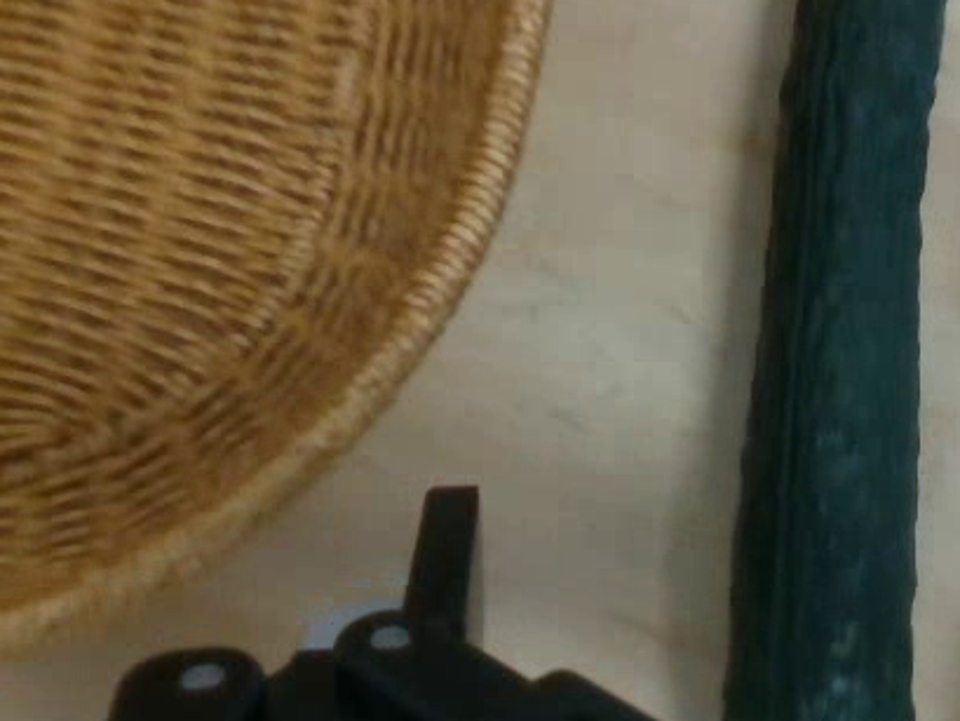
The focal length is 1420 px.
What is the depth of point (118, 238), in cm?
31.4
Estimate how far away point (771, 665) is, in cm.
27.5
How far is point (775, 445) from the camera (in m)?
0.29
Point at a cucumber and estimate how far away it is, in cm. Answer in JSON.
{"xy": [822, 567], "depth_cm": 27.3}
